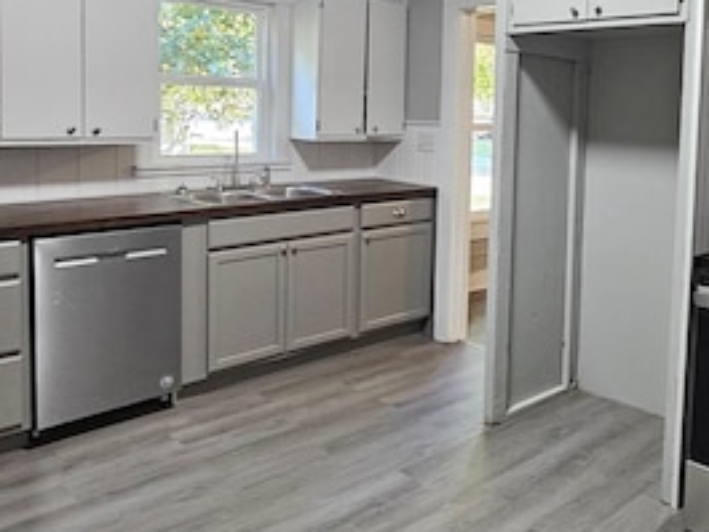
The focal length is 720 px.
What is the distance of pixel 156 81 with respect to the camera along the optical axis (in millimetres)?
3629

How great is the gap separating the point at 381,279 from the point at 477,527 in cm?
189

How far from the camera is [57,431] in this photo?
11.0 feet

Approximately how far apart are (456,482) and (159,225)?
1.69m

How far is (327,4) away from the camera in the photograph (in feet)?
13.4

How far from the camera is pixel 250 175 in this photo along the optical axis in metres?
4.36

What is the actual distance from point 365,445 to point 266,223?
122cm

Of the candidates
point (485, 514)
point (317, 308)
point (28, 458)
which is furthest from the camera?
point (317, 308)

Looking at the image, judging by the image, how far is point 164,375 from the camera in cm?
353

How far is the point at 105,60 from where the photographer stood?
3422 mm

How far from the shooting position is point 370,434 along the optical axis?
326 centimetres

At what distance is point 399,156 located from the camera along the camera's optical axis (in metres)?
4.66

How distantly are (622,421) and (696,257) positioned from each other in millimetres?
1172

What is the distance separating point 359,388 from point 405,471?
0.85m

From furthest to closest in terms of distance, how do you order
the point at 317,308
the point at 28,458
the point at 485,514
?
1. the point at 317,308
2. the point at 28,458
3. the point at 485,514

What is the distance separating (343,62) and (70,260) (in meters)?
1.90

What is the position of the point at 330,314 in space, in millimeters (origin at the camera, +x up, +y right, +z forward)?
(-236, -103, 4077)

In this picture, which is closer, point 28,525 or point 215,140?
point 28,525

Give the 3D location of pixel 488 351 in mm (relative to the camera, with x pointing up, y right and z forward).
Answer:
(-369, 618, 3283)

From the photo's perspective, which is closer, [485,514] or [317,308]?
[485,514]

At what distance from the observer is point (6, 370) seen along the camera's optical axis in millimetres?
3119

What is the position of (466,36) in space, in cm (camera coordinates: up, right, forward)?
(138, 68, 411)
